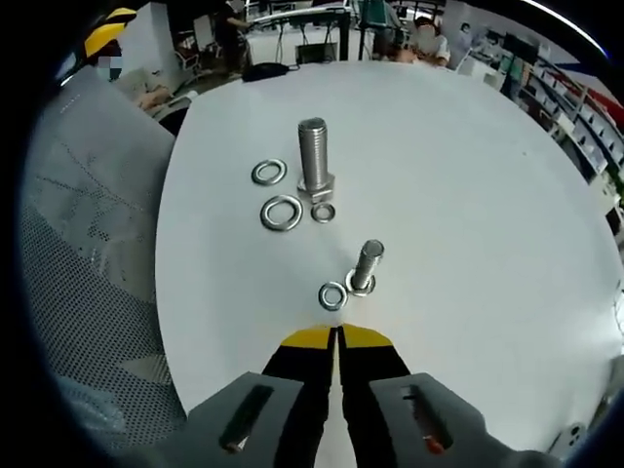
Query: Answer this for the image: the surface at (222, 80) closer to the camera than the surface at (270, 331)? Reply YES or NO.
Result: NO.
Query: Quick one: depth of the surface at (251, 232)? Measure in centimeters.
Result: 15.9
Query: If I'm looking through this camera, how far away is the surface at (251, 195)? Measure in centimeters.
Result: 17.8
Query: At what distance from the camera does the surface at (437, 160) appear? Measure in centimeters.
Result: 20.2
